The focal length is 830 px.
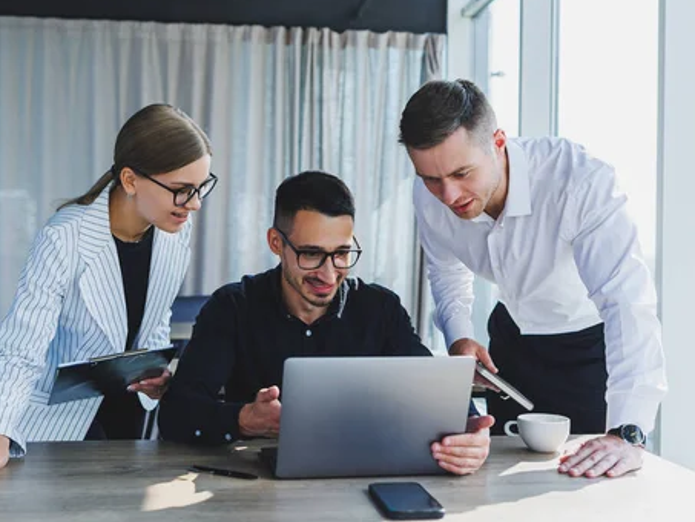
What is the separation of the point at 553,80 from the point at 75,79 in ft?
9.07

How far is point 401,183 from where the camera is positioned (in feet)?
16.8

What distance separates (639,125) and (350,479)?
2.00 m

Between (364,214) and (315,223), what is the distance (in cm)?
319

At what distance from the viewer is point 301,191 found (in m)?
1.95

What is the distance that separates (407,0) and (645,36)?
250cm

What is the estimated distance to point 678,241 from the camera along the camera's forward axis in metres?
2.63

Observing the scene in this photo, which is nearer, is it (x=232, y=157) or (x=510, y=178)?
(x=510, y=178)

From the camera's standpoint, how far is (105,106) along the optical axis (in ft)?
16.0

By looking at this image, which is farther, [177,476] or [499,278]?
[499,278]

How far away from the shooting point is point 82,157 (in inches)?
193

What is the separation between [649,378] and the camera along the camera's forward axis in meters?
1.71

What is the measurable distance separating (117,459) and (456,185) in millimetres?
909

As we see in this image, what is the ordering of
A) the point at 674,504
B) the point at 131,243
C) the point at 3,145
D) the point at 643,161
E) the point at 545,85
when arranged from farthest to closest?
the point at 3,145
the point at 545,85
the point at 643,161
the point at 131,243
the point at 674,504

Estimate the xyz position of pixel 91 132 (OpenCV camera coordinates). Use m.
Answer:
(-1.53, -0.76, 4.89)

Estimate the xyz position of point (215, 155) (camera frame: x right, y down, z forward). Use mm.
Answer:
(-800, -637, 5000)

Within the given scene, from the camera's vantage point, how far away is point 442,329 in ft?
7.81

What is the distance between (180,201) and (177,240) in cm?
26

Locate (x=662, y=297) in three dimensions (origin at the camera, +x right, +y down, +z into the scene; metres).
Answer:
(0.99, 0.11, 2.65)

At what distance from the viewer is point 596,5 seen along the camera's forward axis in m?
3.40

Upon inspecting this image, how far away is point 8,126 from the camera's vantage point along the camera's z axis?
484 cm

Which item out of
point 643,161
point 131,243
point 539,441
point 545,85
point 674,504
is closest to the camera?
point 674,504

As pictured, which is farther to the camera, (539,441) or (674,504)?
(539,441)
